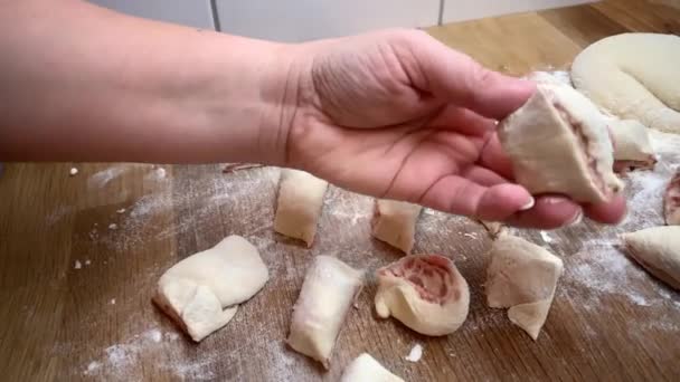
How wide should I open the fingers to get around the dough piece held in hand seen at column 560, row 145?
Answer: 49 mm
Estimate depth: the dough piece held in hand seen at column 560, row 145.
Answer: 405 mm
